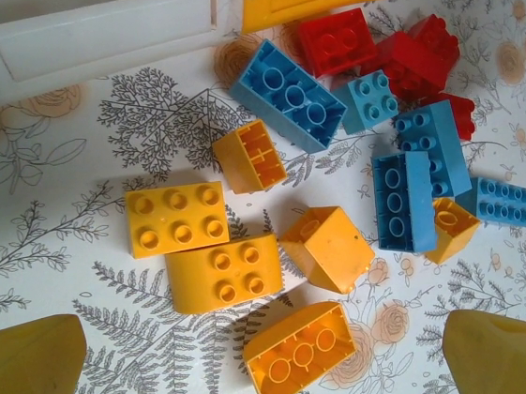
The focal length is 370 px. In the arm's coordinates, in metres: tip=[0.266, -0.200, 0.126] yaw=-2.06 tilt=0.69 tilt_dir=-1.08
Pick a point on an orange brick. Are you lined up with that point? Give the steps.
Orange brick: at (297, 354)
Spot straight below the gripper: (182, 282)
Error right in the picture: about 0.065 m
Error up in the picture: about -0.043 m
Picture right, in the arm's axes = (cos(yaw), sin(yaw)) = (cos(-2.06), sin(-2.06)) = (-0.470, -0.883)
Picture up, in the arm's axes = (-sin(yaw), cos(yaw)) = (0.883, -0.470)
Move = error right * picture right + error up * picture up = 0.065 * (-0.470, -0.883) + (-0.043) * (0.883, -0.470) = (-0.069, -0.037) m
New position = tip + move = (0.266, -0.200) + (-0.069, -0.037) = (0.197, -0.237) m
Distance to move = sqrt((-0.069)^2 + (-0.037)^2) = 0.078 m
Lined up (within 0.02 m)? 0.078 >= 0.02, so no
